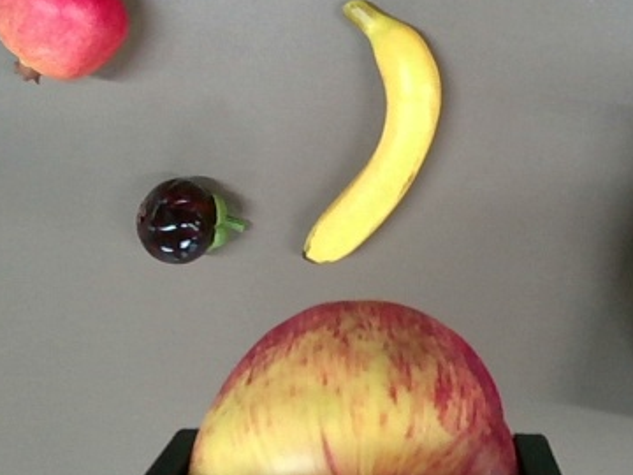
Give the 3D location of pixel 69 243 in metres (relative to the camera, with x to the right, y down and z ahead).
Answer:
(-0.195, 0.005, 0.572)

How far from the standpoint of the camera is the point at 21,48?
45.7 cm

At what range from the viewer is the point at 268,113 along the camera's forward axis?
51.1cm

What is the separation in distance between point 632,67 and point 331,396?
425 mm

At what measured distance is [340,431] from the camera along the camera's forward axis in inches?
4.83

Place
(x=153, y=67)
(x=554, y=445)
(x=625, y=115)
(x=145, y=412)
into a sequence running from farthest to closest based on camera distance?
1. (x=145, y=412)
2. (x=554, y=445)
3. (x=153, y=67)
4. (x=625, y=115)

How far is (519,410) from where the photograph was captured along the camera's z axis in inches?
22.05

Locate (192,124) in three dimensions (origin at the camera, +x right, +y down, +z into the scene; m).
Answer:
(-0.091, -0.085, 0.524)

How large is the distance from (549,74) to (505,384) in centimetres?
25.3

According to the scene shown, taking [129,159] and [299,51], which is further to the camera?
[129,159]

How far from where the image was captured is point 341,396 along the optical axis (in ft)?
0.413

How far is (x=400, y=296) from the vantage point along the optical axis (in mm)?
542

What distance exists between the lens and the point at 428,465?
122mm

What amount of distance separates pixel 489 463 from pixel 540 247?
41.0 cm

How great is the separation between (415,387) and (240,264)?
0.435 m

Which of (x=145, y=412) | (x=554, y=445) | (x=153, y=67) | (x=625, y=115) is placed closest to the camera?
(x=625, y=115)

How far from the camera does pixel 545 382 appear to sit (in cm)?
54.8

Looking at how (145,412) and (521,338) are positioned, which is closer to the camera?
(521,338)

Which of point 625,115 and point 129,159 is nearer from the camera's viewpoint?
point 625,115

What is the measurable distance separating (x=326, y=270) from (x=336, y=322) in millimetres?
401

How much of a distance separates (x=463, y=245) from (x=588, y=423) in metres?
0.193

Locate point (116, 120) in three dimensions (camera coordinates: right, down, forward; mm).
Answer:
(-148, -88, 532)

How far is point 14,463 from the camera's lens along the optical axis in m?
0.654
